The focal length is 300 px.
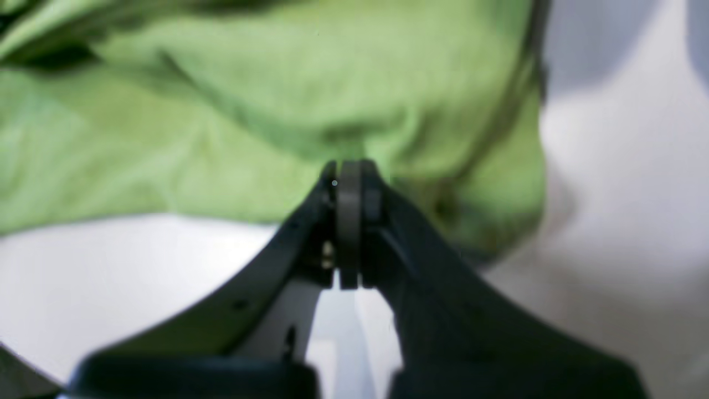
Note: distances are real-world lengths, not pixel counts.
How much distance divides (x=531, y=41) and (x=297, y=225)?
0.15 m

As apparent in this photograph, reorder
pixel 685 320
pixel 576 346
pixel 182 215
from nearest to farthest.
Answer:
pixel 576 346 → pixel 685 320 → pixel 182 215

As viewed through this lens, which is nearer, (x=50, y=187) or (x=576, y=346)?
(x=576, y=346)

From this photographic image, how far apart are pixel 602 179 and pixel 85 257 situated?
29.5 cm

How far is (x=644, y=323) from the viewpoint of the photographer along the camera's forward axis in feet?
0.43

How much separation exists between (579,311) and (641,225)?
47mm

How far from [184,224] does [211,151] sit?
0.05 meters

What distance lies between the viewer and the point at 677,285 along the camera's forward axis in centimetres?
12.9

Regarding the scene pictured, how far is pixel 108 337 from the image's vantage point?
0.606 ft

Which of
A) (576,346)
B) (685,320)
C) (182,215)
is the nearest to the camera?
(576,346)

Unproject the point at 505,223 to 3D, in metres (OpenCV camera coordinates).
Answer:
(0.069, 0.011, 0.140)

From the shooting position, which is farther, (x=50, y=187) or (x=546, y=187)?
(x=50, y=187)

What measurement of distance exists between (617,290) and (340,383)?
0.446 feet

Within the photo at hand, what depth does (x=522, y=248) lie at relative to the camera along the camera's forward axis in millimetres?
143

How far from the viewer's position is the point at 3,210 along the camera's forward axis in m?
0.20

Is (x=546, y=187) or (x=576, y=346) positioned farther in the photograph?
(x=546, y=187)

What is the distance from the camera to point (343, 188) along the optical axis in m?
0.09

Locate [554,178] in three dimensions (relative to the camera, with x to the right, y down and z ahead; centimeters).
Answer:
(9.3, -1.0, 14.2)

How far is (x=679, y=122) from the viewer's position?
133 mm

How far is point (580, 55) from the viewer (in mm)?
143

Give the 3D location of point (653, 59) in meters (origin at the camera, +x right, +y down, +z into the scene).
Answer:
(0.137, -0.064, 0.137)

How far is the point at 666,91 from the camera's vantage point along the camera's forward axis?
0.14 meters

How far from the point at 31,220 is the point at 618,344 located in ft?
1.12
